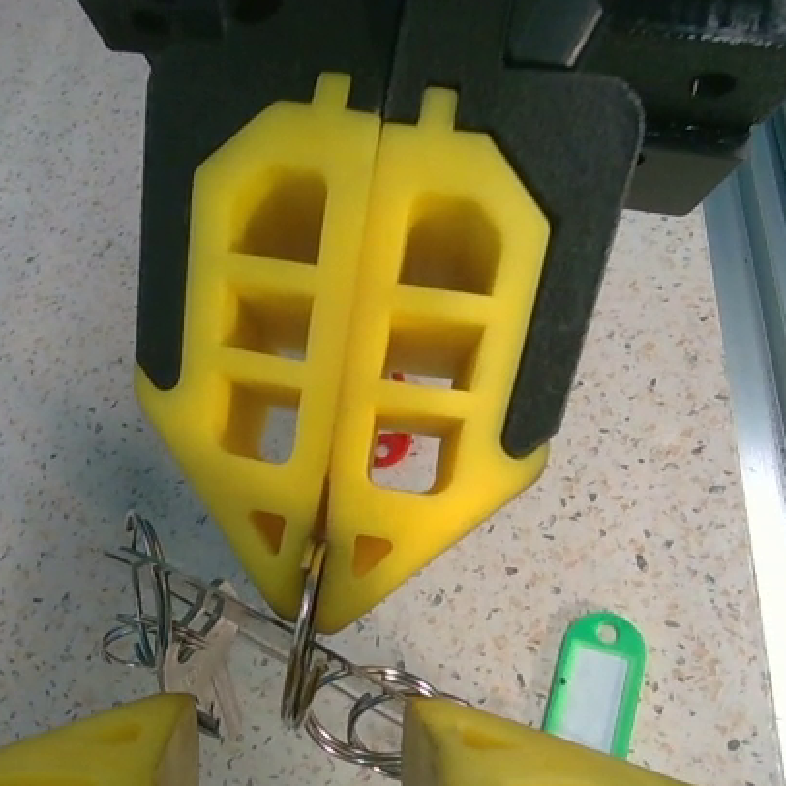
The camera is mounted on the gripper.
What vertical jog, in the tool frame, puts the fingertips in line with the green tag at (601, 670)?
3.1 in down
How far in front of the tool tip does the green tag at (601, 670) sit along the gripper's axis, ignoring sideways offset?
roughly 3.9 in
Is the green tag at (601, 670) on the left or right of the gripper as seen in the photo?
right
